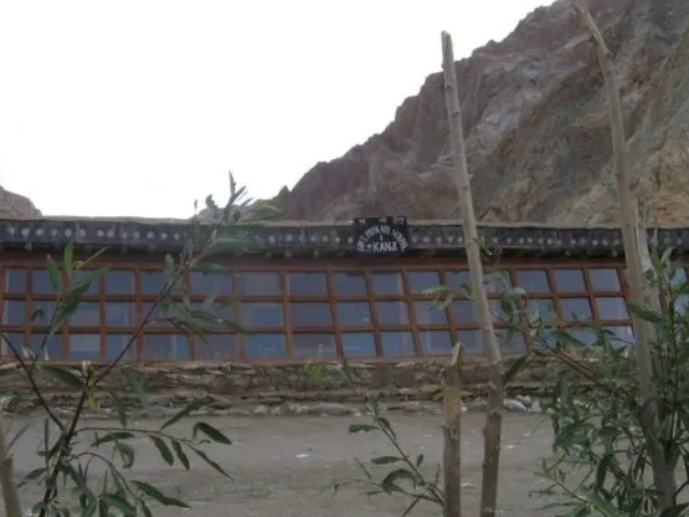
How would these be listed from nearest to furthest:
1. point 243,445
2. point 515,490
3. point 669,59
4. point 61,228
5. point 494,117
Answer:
point 515,490, point 243,445, point 61,228, point 669,59, point 494,117

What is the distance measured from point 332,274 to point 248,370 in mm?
1880

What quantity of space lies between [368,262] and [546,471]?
9.51 m

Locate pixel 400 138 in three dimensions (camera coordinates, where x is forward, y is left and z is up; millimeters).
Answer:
(61632, -3945, 8473)

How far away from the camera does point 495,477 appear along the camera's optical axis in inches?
80.4

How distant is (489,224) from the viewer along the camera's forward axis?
11.6 m

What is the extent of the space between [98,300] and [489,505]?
362 inches

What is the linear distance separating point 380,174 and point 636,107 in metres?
21.2

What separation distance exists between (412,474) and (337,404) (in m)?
8.41

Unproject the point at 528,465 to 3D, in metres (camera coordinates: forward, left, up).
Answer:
(7.03, -1.49, -1.67)

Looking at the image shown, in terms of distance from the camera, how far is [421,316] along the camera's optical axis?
38.0ft

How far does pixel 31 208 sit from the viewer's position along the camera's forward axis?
4668 centimetres

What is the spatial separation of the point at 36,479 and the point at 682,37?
3611cm

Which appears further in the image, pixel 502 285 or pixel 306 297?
pixel 306 297

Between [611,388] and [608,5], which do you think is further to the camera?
[608,5]

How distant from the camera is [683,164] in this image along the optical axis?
2694 centimetres

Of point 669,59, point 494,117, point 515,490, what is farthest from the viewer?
point 494,117

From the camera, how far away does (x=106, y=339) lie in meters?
10.6

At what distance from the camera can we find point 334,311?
11.4 meters

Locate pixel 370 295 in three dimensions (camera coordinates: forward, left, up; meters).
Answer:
(11.54, -0.35, -0.49)

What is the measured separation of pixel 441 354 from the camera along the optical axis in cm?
1137

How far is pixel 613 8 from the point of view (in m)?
52.6

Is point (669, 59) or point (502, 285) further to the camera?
point (669, 59)
